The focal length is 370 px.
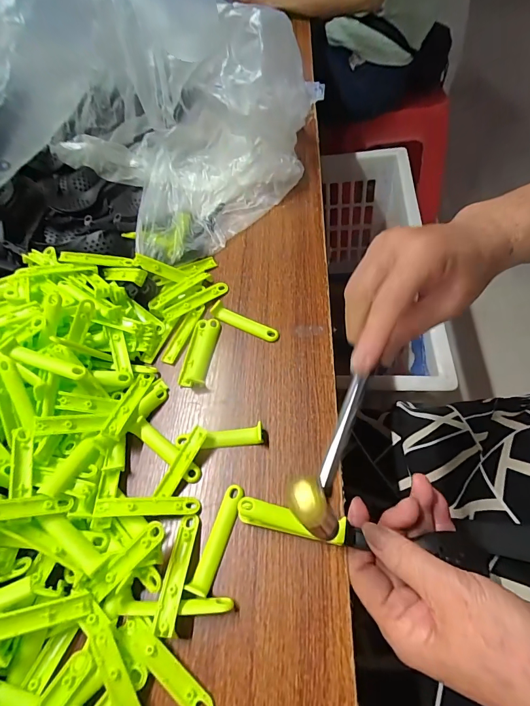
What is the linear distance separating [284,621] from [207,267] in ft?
1.126

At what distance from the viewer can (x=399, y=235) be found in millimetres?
260

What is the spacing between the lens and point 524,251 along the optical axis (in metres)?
0.292

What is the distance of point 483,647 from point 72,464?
0.292 m

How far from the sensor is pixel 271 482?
29.5 cm

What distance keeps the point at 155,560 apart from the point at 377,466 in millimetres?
274

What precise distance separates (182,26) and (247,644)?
122.6cm

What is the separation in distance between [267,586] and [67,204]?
502 millimetres

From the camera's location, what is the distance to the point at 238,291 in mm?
408

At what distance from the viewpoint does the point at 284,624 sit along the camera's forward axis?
0.244 m

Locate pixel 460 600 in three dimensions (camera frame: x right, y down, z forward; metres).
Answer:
(0.105, 0.133, 0.201)

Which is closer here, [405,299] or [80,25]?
[405,299]

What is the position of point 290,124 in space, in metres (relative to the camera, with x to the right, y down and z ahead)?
(0.035, -0.310, 0.508)

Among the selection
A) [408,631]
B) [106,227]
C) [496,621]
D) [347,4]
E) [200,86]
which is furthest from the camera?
[347,4]

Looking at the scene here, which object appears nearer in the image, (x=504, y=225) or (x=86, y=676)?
(x=86, y=676)

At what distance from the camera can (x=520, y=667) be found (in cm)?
17.9

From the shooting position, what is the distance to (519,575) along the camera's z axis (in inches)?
10.84

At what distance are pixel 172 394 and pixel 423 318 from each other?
22.7 cm

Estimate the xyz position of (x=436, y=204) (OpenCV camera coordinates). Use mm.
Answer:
(589, -512, 1287)

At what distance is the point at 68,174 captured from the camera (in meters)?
0.506

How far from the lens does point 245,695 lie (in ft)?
0.746

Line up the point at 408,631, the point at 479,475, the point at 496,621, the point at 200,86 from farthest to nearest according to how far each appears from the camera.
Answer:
1. the point at 200,86
2. the point at 479,475
3. the point at 408,631
4. the point at 496,621

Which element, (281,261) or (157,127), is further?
(157,127)
